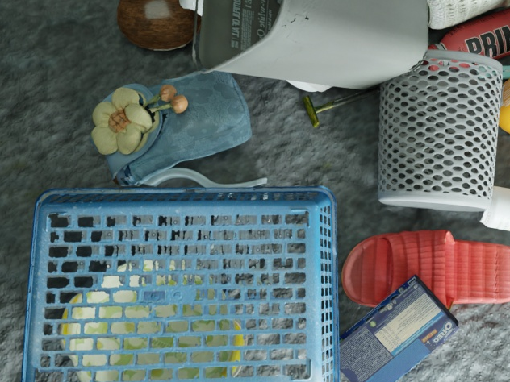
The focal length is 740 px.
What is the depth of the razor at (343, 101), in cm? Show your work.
Opposite edges: (302, 100), (378, 89)
Physical span across the line of sight ≈ 10.5 cm
Apparent span = √((378 - 302)² + (100 - 89)²) = 77 px
Depth = focal length × physical span / apparent span = 740 × 10.5 / 77 = 100.9 cm
